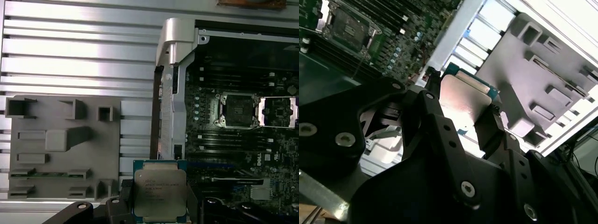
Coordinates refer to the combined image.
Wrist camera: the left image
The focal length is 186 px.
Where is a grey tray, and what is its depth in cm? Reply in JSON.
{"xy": [60, 144], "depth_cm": 24.2}
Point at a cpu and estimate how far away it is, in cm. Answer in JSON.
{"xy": [160, 193], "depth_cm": 14.9}
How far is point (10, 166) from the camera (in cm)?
37.1
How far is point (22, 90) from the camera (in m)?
0.384
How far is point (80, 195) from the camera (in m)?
0.360
